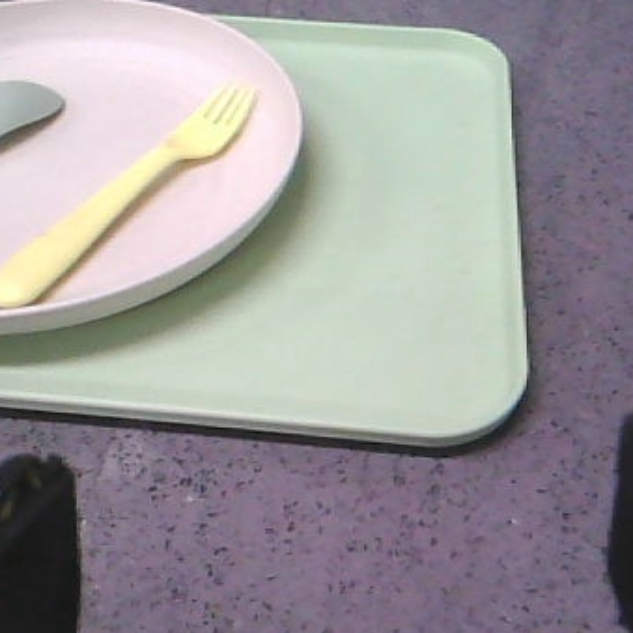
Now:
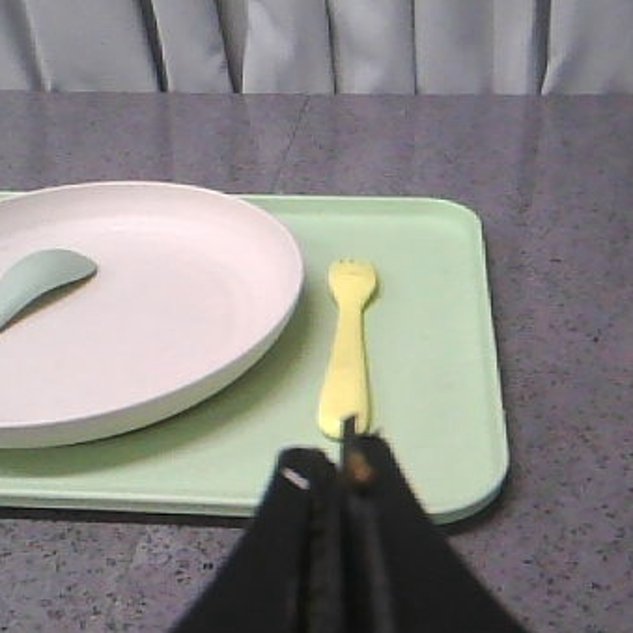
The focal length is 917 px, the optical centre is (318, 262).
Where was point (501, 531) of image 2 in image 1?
[513, 452]
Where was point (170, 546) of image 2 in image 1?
[144, 455]
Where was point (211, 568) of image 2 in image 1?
[189, 484]
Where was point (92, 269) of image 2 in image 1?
[59, 106]
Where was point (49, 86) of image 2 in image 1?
out of view
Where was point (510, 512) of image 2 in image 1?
[525, 429]
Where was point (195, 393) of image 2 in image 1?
[173, 279]
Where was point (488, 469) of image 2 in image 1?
[503, 380]
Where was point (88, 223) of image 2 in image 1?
[54, 46]
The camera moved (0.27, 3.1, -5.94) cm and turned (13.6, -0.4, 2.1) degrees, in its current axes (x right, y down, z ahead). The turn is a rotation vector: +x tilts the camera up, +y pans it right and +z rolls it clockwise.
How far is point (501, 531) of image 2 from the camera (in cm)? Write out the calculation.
Match in image 1: (513, 452)
Lens distortion: small
With the camera's turn undone = (513, 452) rotated by (-13.6, 0.4, -2.1) degrees = (548, 688)
Disparity in y = 688 - 531 = 157 px
Pixels from centre = 688 - 262 = 426 px
Depth = (focal length × move down - pixels from centre × move ahead) / disparity = (917 × 3.1 - 426 × (-5.94)) / 157 = (2842.7 - (-2530.44)) / 157 = 5373.14 / 157 = 34.2 cm
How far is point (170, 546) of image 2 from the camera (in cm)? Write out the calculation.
Match in image 1: (144, 455)
Lens distortion: small
With the camera's turn undone = (144, 455) rotated by (-13.6, 0.4, -2.1) degrees = (148, 706)
Disparity in y = 706 - 546 = 160 px
Pixels from centre = 706 - 262 = 444 px
Depth = (focal length × move down - pixels from centre × move ahead) / disparity = (917 × 3.1 - 444 × (-5.94)) / 160 = (2842.7 - (-2637.36)) / 160 = 5480.06 / 160 = 34.3 cm
